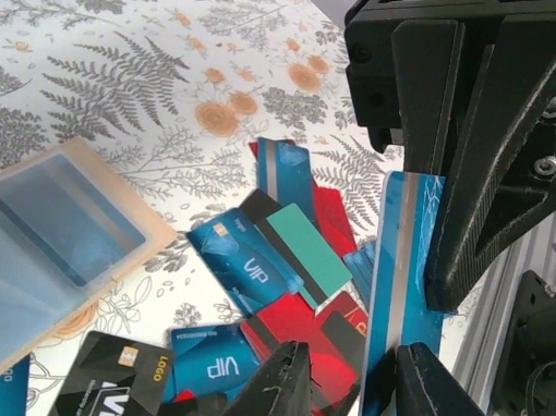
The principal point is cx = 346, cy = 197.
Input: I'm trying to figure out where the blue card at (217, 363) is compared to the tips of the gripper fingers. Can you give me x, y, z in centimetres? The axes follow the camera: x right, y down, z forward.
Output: [-8.8, 7.5, 21.7]
